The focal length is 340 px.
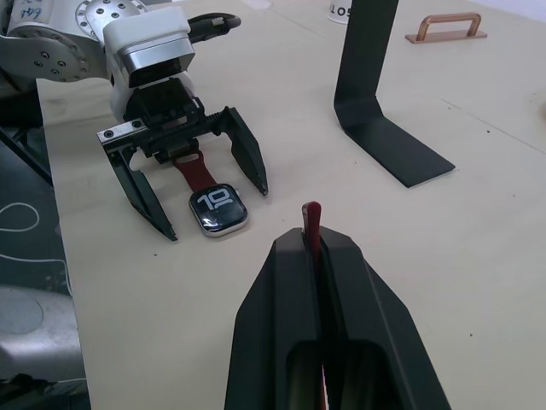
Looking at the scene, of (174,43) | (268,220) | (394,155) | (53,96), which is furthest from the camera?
(53,96)

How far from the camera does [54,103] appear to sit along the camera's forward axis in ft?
1.210

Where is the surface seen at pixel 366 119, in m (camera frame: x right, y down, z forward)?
(0.097, -0.087, 0.344)

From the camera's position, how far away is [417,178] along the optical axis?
0.283 m

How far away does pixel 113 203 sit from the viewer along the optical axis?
0.839ft

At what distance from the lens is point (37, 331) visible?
0.320 meters

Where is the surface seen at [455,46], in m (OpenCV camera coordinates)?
(0.284, -0.245, 0.513)

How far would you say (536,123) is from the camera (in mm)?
357

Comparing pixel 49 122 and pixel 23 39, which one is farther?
pixel 49 122

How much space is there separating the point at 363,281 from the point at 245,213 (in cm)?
17.7

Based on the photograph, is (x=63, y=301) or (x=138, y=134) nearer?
(x=138, y=134)

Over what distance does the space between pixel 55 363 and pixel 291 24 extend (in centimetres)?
57.3

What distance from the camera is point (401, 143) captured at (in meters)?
0.321

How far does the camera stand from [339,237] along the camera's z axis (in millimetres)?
83

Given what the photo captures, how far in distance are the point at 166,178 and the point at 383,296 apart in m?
0.239

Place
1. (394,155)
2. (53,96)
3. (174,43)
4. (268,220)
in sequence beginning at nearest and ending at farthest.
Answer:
(174,43), (268,220), (394,155), (53,96)

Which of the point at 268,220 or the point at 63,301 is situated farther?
the point at 63,301

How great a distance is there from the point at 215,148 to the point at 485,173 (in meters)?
0.242

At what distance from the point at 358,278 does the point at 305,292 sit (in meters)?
0.012

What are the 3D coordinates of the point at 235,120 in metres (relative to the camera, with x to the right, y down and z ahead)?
(-0.030, -0.067, 0.267)

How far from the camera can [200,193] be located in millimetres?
248

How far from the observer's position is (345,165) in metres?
0.297

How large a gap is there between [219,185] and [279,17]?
0.469 metres
